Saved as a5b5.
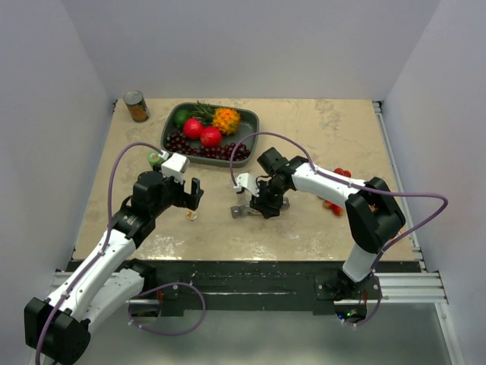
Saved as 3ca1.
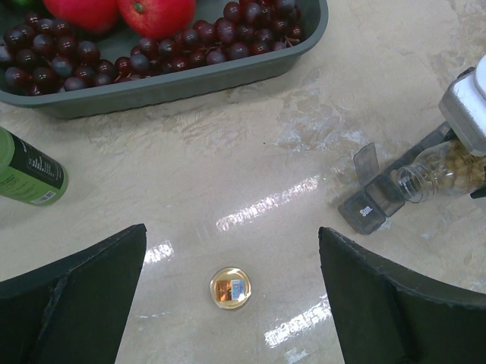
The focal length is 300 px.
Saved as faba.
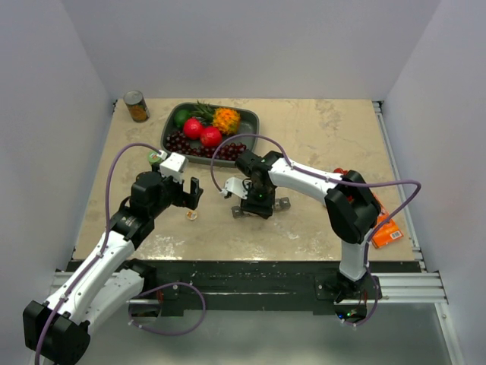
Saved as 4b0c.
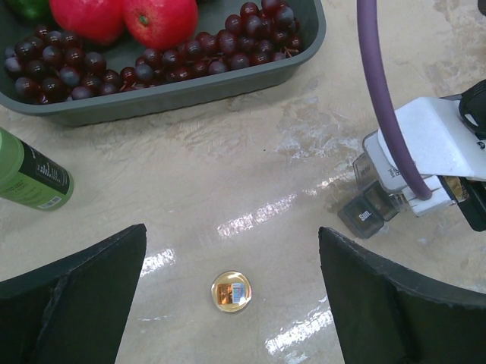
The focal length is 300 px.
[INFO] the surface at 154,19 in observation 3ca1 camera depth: 30 cm.
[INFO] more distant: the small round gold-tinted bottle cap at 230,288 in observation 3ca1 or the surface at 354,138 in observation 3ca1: The surface at 354,138 in observation 3ca1.
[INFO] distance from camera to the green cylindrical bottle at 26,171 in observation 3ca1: 24 cm.
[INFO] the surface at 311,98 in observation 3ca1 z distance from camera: 35 cm.
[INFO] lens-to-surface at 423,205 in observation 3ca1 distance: 32 cm.
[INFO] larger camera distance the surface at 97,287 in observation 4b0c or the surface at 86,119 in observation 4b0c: The surface at 86,119 in observation 4b0c.
